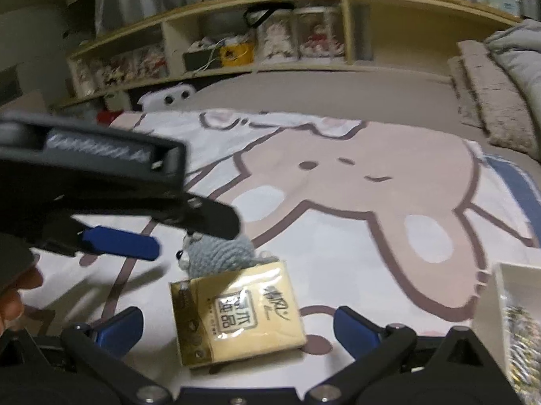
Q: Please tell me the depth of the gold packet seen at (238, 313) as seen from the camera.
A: 165 millimeters.
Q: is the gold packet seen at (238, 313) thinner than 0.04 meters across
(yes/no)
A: No.
